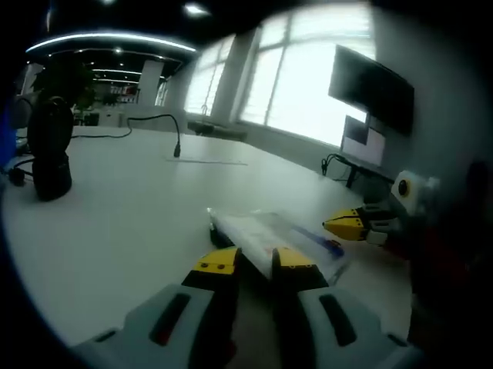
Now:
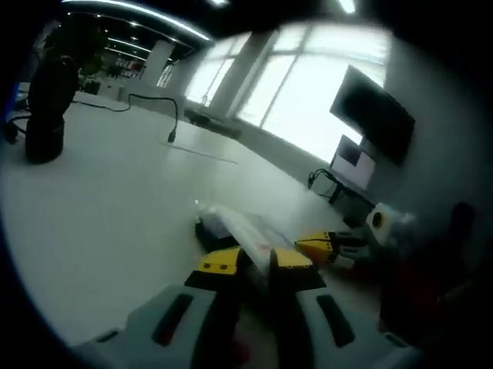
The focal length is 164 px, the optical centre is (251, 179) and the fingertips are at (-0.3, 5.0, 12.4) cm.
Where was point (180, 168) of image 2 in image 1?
[190, 180]
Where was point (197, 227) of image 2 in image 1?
[212, 233]
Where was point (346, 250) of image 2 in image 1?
[377, 224]
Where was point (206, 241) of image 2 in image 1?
[222, 245]
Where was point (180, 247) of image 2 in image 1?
[194, 253]
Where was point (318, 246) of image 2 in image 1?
[348, 224]
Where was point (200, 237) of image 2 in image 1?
[215, 243]
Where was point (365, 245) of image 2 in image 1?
[394, 217]
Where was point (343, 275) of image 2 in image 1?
[375, 252]
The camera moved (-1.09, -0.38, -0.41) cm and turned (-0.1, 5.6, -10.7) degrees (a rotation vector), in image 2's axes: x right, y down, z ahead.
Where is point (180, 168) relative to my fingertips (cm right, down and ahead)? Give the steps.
Same point in image 1: (190, 180)
Lens distortion: small
Corrected for the turn = (190, 180) rotated by (0.1, -5.6, 10.7) degrees = (172, 166)
Parallax in x = 172 − 180 = -8 px, too small to triangulate
Estimated depth ≈ 33.2 cm
Right of the camera ≈ -15.4 cm
Down from the camera ≈ -2.3 cm
From the fingertips = (right, down, depth) − fingertips = (-15.4, -2.3, 33.2) − (-0.3, 5.0, 12.4) = (-15.1, -7.3, 20.8) cm
Is that point where the fingertips would close? no
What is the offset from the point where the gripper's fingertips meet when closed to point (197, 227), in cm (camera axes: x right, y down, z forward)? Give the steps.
Same point in image 1: (212, 233)
Lens distortion: small
Corrected for the turn = (212, 233) rotated by (0.1, -5.6, 10.7) degrees = (185, 224)
Parallax in x = 185 − 197 = -12 px
Pixels from centre = 185 − 251 = -66 px
Depth = (focal length × move right − pixels from centre × move ahead) ÷ parallax = (164 × (-1.09) − (-66) × (-0.41)) ÷ (-12) = (-178.76 − 27.06) ÷ (-12) = -205.82 ÷ (-12) = 17.2 cm
Right of the camera ≈ -6.1 cm
Down from the camera ≈ 5.4 cm
From the fingertips = (right, down, depth) − fingertips = (-6.1, 5.4, 17.2) − (-0.3, 5.0, 12.4) = (-5.8, 0.4, 4.8) cm
Is that point where the fingertips would close? no
